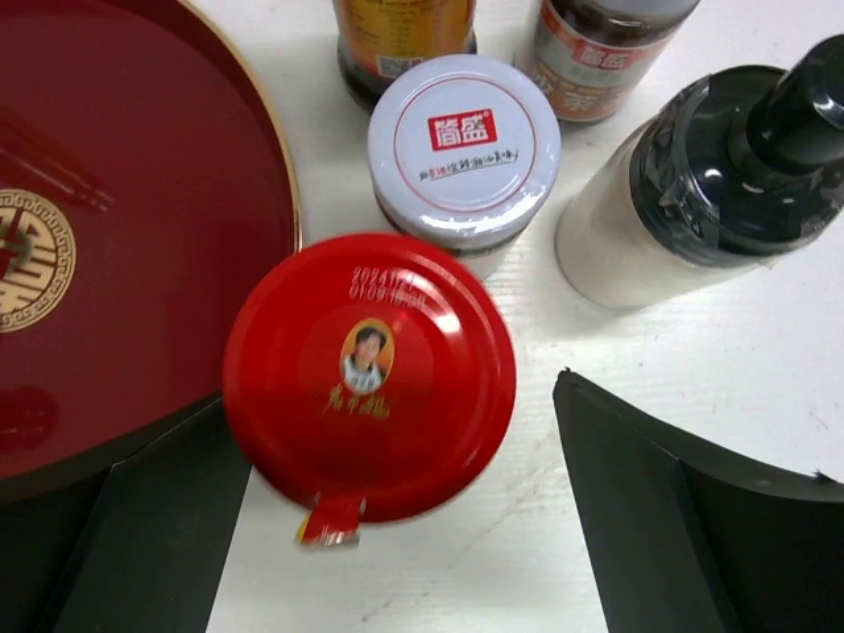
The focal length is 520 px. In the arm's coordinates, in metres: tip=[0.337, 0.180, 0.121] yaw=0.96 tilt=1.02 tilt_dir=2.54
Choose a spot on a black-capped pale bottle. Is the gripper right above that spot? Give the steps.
Black-capped pale bottle: pixel (698, 185)
Where the gripper would land: (406, 388)
Error right in the picture ≈ 0.084 m
Error up in the picture ≈ 0.055 m
Picture right, in the arm's axes = (cos(yaw), sin(yaw)) = (cos(0.96), sin(0.96)) = (0.574, 0.819)
Picture up, in the arm's axes = (-sin(yaw), cos(yaw)) = (-0.819, 0.574)
Move = error right × picture right + error up × picture up = 0.084 × (0.574, 0.819) + 0.055 × (-0.819, 0.574) = (0.003, 0.100) m
Target = tip + move = (0.337, 0.180) + (0.003, 0.100) = (0.340, 0.280) m
Distance to move = √(0.003² + 0.100²) = 0.100 m
Lined up (within 0.02 m)? 0.100 ≥ 0.02, so no
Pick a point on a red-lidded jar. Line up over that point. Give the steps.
Red-lidded jar: pixel (369, 377)
Where the gripper would land: (406, 388)
Error right in the picture ≈ -0.006 m
Error up in the picture ≈ 0.001 m
Picture right, in the arm's axes = (cos(yaw), sin(yaw)) = (cos(0.96), sin(0.96)) = (0.574, 0.819)
Picture up, in the arm's axes = (-sin(yaw), cos(yaw)) = (-0.819, 0.574)
Move = error right × picture right + error up × picture up = -0.006 × (0.574, 0.819) + 0.001 × (-0.819, 0.574) = (-0.004, -0.004) m
Target = tip + move = (0.337, 0.180) + (-0.004, -0.004) = (0.333, 0.176) m
Distance to move = √((-0.004)² + (-0.004)²) = 0.006 m
Lined up already (within 0.02 m)? 0.006 < 0.02, so yes
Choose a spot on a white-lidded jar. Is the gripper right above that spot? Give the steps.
White-lidded jar: pixel (464, 148)
Where the gripper would land: (406, 388)
Error right in the picture ≈ 0.019 m
Error up in the picture ≈ 0.074 m
Picture right, in the arm's axes = (cos(yaw), sin(yaw)) = (cos(0.96), sin(0.96)) = (0.574, 0.819)
Picture up, in the arm's axes = (-sin(yaw), cos(yaw)) = (-0.819, 0.574)
Move = error right × picture right + error up × picture up = 0.019 × (0.574, 0.819) + 0.074 × (-0.819, 0.574) = (-0.050, 0.058) m
Target = tip + move = (0.337, 0.180) + (-0.050, 0.058) = (0.287, 0.238) m
Distance to move = √((-0.050)² + 0.058²) = 0.077 m
Lined up (within 0.02 m)? 0.077 ≥ 0.02, so no
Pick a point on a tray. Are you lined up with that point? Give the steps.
Tray: pixel (118, 226)
Where the gripper would land: (406, 388)
Error right in the picture ≈ -0.146 m
Error up in the picture ≈ 0.082 m
Picture right, in the arm's axes = (cos(yaw), sin(yaw)) = (cos(0.96), sin(0.96)) = (0.574, 0.819)
Picture up, in the arm's axes = (-sin(yaw), cos(yaw)) = (-0.819, 0.574)
Move = error right × picture right + error up × picture up = -0.146 × (0.574, 0.819) + 0.082 × (-0.819, 0.574) = (-0.151, -0.073) m
Target = tip + move = (0.337, 0.180) + (-0.151, -0.073) = (0.186, 0.107) m
Distance to move = √((-0.151)² + (-0.073)²) = 0.168 m
Lined up (within 0.02 m)? 0.168 ≥ 0.02, so no
